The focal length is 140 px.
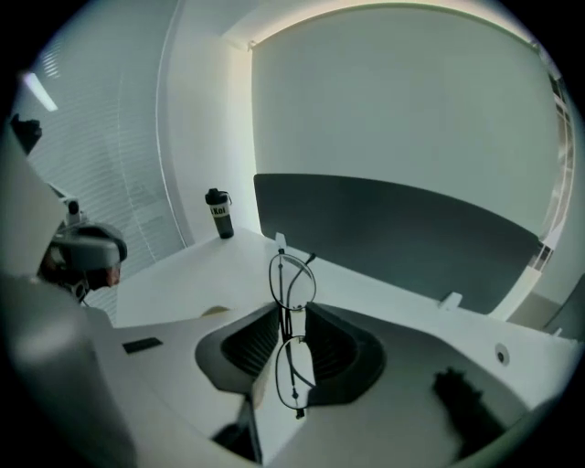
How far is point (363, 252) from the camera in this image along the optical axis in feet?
1.05

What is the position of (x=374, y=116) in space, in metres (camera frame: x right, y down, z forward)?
(0.241, -0.353, 0.302)

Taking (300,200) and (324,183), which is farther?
(300,200)

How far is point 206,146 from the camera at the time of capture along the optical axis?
1.553ft

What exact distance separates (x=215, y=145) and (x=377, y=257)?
73.4cm

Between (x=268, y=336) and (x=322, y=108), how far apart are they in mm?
596

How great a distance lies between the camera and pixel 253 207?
2.419ft

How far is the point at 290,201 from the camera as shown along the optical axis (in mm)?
391

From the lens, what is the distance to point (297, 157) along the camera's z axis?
51.0 centimetres

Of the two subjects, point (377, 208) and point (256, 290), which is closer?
point (377, 208)

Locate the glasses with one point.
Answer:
(295, 280)

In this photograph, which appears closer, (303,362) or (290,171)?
(303,362)

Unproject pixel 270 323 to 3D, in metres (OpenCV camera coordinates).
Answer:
(-0.017, 0.065, 0.090)

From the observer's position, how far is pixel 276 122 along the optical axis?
0.49 m

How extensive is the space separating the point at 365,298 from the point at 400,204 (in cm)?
22.7

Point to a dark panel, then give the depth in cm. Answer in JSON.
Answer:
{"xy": [392, 228], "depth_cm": 25.5}

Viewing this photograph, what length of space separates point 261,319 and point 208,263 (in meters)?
0.44

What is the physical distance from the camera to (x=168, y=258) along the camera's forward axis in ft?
1.48

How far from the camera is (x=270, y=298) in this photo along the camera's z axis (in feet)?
1.03
